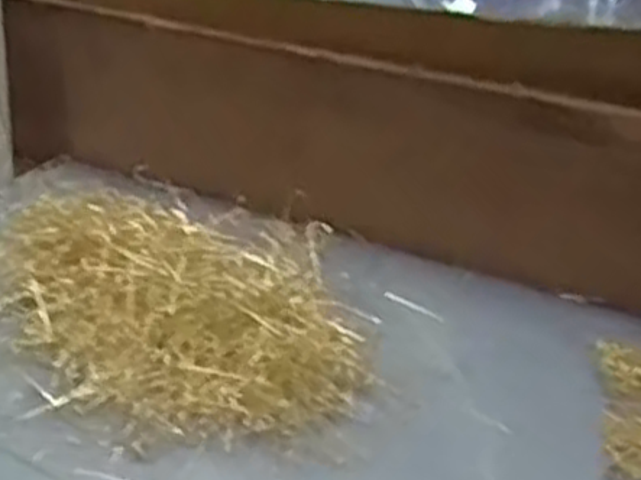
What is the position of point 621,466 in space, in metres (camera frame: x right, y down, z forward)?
(0.167, 0.128, 0.609)

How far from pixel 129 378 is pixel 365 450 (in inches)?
5.76

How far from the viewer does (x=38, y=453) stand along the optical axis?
1.851ft

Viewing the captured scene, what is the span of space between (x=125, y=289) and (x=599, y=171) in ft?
1.187

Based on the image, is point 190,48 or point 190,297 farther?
point 190,48

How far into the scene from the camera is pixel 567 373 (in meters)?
0.696

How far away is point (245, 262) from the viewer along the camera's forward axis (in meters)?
0.709

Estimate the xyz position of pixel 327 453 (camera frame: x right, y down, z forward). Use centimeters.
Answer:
(0.3, 12.1, 58.6)

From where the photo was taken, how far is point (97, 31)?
2.934 feet

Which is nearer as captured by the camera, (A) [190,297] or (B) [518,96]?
(A) [190,297]

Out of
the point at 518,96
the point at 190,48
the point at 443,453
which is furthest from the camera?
the point at 190,48

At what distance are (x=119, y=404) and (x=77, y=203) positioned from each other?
0.761 feet

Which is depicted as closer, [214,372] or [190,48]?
[214,372]

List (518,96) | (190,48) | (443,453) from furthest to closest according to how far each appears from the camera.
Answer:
(190,48), (518,96), (443,453)

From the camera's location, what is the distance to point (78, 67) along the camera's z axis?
0.916 meters

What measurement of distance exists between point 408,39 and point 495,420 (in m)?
0.374

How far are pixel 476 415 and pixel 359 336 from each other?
0.090 metres

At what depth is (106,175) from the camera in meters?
0.916

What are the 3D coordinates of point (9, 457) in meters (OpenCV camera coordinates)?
(-0.175, 0.124, 0.558)

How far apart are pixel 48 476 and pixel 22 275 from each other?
176 millimetres

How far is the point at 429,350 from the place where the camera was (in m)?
0.725

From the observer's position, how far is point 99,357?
24.62 inches

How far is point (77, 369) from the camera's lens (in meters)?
0.619
